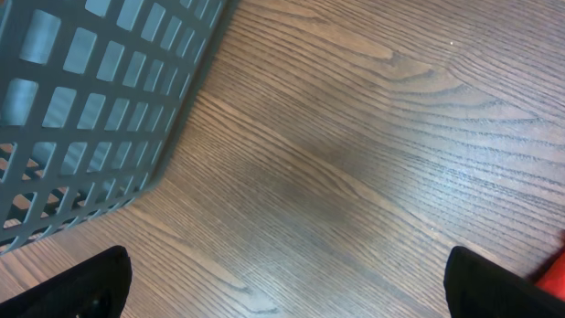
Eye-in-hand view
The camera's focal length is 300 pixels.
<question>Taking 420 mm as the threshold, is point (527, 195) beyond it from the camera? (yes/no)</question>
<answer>no</answer>
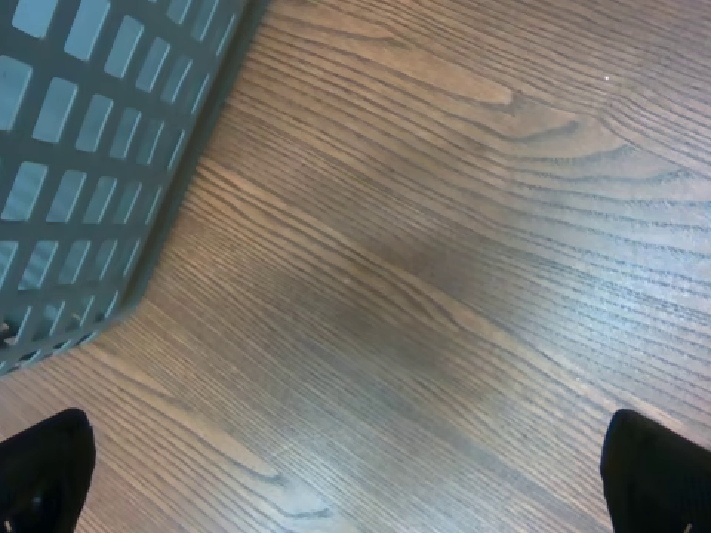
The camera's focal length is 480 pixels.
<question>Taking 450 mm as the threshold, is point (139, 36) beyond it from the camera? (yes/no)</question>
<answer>no</answer>
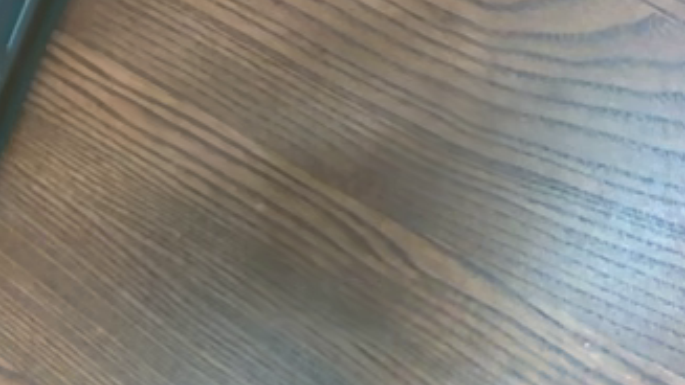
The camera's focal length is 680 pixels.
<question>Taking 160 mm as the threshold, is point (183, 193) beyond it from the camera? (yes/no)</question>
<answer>yes</answer>
